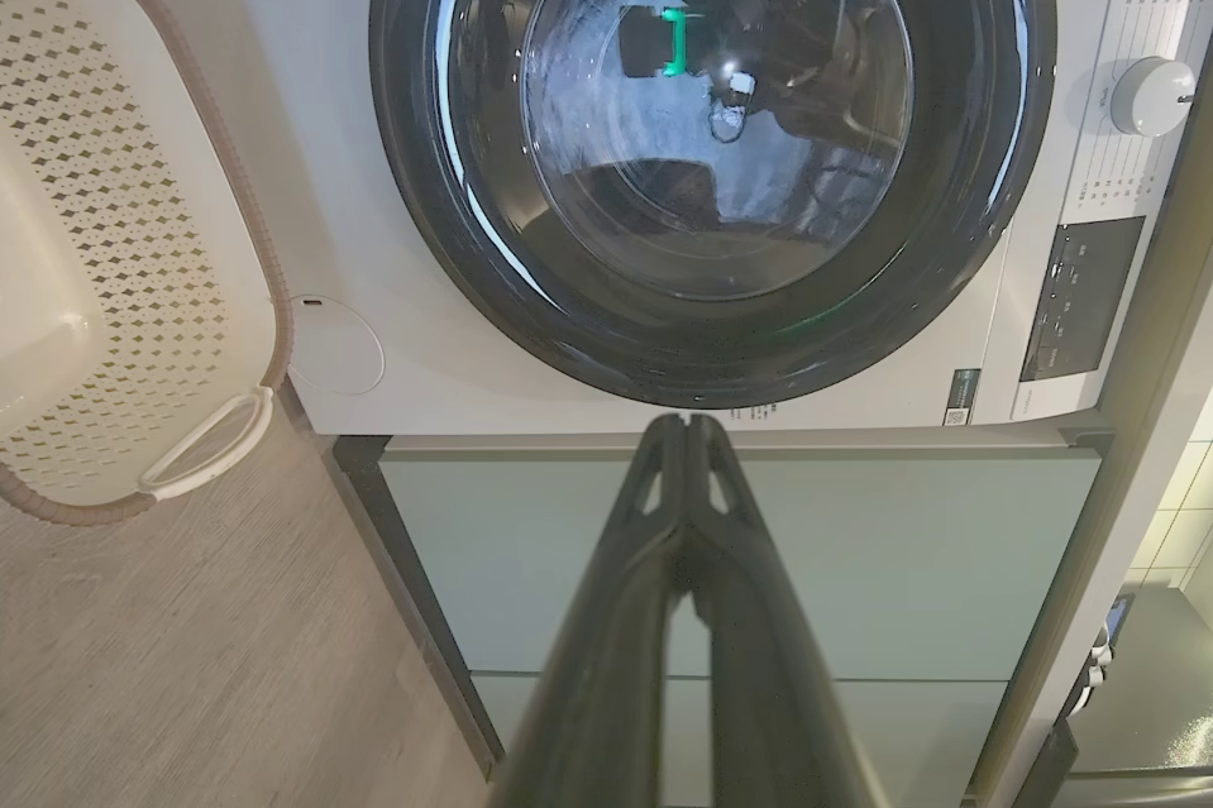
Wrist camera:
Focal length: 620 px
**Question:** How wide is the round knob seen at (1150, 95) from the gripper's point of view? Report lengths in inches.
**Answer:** 2.2 in.

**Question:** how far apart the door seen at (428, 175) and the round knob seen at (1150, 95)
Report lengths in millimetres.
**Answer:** 542 mm.

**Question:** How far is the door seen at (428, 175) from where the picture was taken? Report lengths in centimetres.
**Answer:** 47.2 cm.

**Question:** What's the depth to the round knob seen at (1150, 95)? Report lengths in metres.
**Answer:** 0.443 m.

